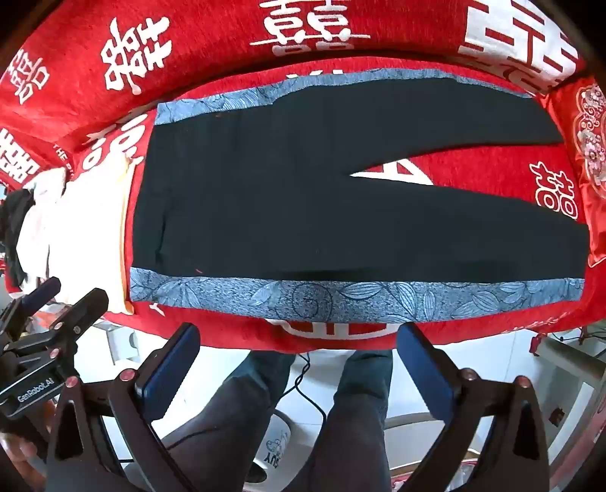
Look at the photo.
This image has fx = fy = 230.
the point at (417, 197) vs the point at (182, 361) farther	point at (417, 197)
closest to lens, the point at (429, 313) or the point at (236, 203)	point at (429, 313)
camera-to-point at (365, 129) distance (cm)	26.5
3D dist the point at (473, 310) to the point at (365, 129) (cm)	27.2
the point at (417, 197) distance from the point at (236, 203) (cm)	22.6
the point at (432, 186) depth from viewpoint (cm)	24.1
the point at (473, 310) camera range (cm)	22.8
